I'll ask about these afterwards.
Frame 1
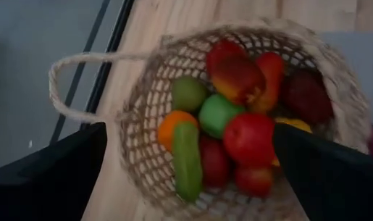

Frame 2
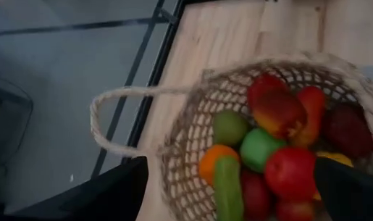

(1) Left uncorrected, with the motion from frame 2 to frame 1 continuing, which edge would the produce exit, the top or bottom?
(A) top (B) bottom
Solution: A
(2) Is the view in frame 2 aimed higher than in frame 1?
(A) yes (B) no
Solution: A
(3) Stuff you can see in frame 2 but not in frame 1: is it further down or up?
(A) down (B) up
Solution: B
